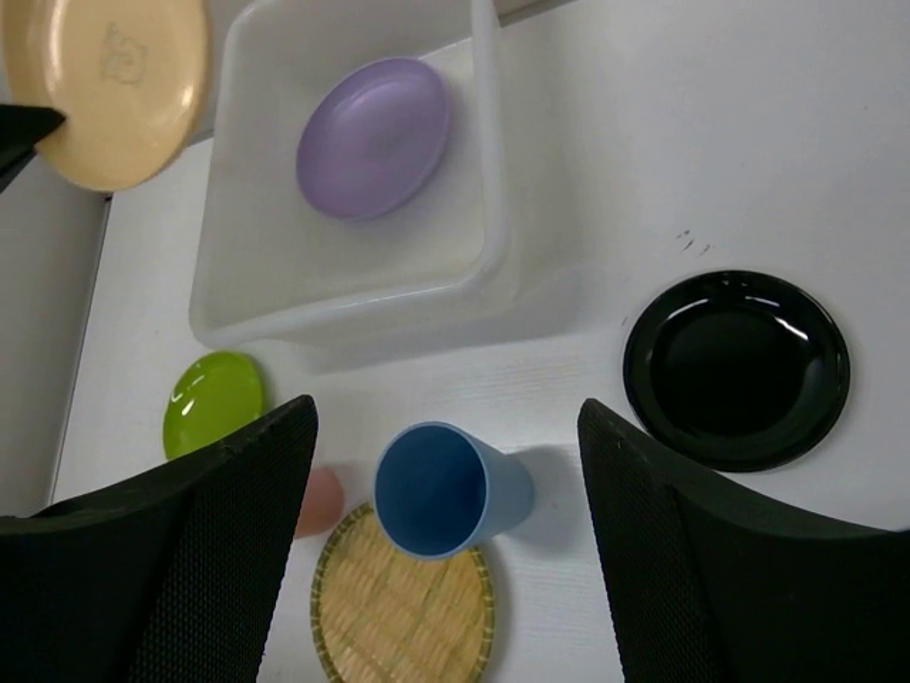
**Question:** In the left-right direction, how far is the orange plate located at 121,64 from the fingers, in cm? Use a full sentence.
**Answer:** The off-center distance of the orange plate located at 121,64 from the gripper centerline is 25.3 cm to the left.

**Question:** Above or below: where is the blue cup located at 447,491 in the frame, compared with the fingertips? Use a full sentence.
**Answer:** In the frame, the blue cup located at 447,491 is below the fingertips.

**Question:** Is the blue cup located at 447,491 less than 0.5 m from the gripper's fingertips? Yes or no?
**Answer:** yes

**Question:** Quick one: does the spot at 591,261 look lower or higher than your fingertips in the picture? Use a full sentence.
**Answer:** The spot at 591,261 is higher in the picture.

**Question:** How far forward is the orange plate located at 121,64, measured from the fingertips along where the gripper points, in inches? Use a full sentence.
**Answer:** For the fingertips to be even with the orange plate located at 121,64, the arm must advance 13.2 in.

